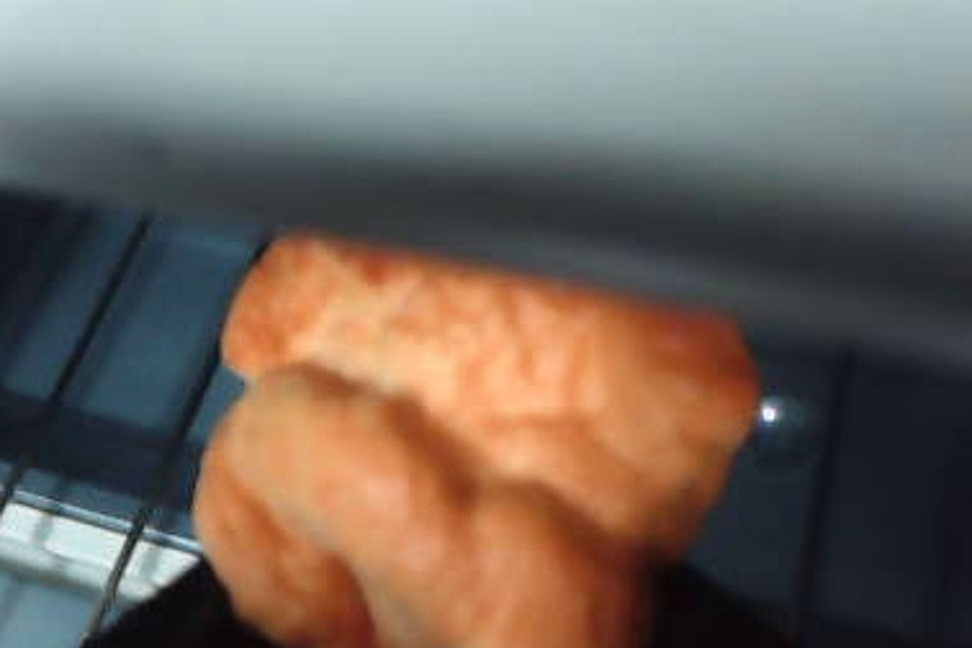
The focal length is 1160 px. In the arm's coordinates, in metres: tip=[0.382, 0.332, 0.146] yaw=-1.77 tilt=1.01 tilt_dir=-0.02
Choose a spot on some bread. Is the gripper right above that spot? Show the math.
Bread: at (474, 461)
Where the gripper would land: (438, 578)
Offset right in the image: about 0.012 m
Offset up in the image: about -0.003 m
Image right, in the arm's axes = (cos(yaw), sin(yaw)) = (cos(-1.77), sin(-1.77)) = (-0.198, -0.980)
Image up, in the arm's axes = (-sin(yaw), cos(yaw)) = (0.980, -0.198)
Move = offset right * image right + offset up * image up = 0.012 * (-0.198, -0.980) + (-0.003) * (0.980, -0.198) = (-0.005, -0.011) m
New position = tip + move = (0.382, 0.332) + (-0.005, -0.011) = (0.377, 0.321) m
Distance to move = sqrt((-0.005)^2 + (-0.011)^2) = 0.012 m
Lined up (within 0.02 m)? 0.012 < 0.02, so yes
